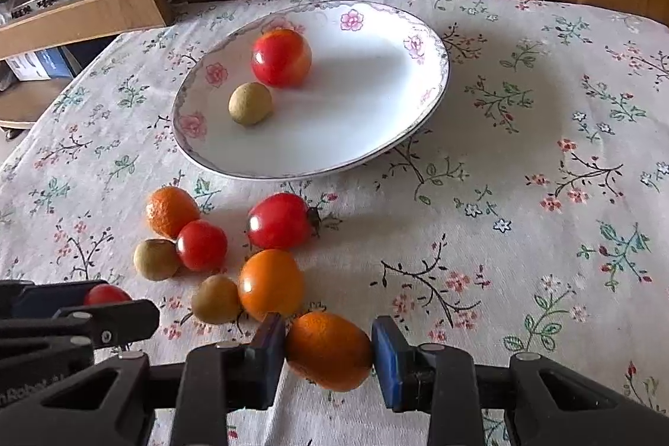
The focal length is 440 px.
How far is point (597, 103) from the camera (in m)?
0.249
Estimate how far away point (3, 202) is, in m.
0.306
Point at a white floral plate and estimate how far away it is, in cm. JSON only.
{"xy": [380, 72], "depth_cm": 29.8}
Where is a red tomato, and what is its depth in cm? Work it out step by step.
Pixel: (202, 242)
Edges: (201, 220), (201, 270)
Size in pixels = 270 - 220 = 50 px
Actual size ≈ 2.8 cm
Distance from the camera = focal length * actual size / size in pixels = 440 * 2.8 / 50 = 24.6 cm
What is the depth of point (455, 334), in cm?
19.6
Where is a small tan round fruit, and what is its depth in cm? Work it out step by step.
Pixel: (251, 101)
Edges: (229, 111), (271, 97)
Size in pixels = sqrt((271 - 229)^2 + (111 - 97)^2) = 44 px
Actual size ≈ 2.9 cm
Distance from the camera = focal length * actual size / size in pixels = 440 * 2.9 / 44 = 29.0 cm
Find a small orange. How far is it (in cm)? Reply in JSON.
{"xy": [327, 350], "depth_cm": 12.9}
